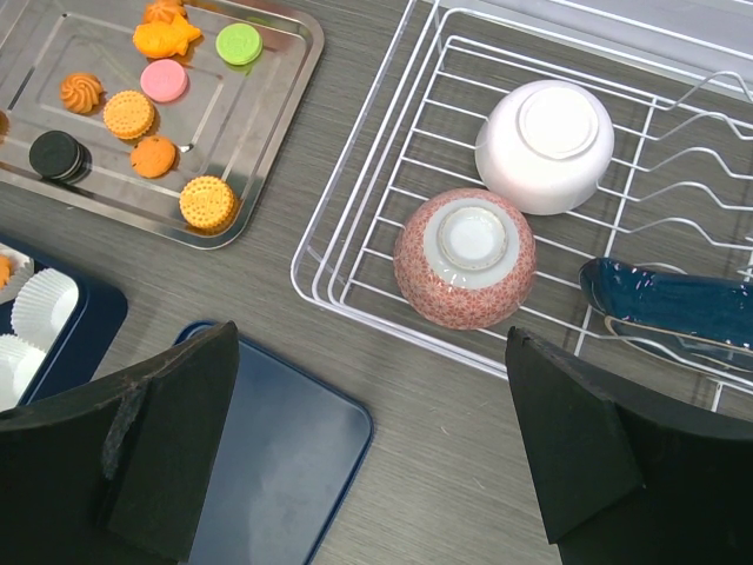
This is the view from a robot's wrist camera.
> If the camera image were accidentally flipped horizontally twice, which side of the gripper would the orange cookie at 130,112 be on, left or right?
left
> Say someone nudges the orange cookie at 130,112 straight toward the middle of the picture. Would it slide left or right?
right
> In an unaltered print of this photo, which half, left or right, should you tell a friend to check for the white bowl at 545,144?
right
